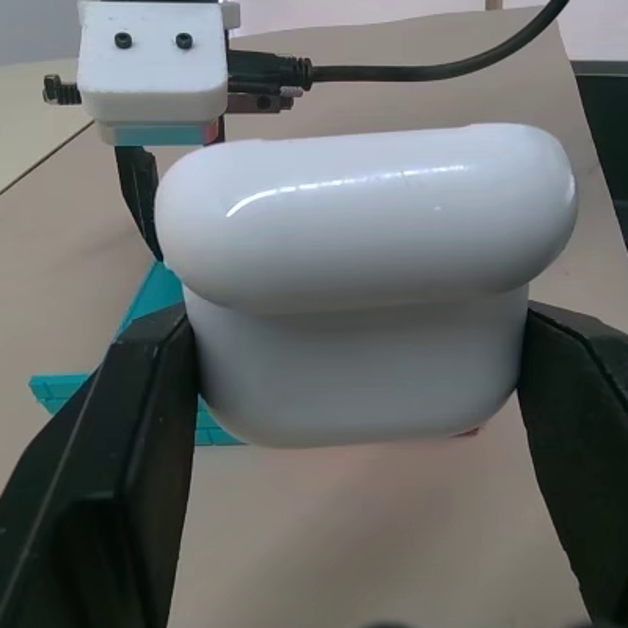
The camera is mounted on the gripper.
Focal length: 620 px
### Tell me if the white case located at (368, 280) would slide into a 0.1m opening without touching the sides. Write 1 for yes and 0 for no.
1

### How far does the camera sit from the white case located at (368, 280)?
0.074m.

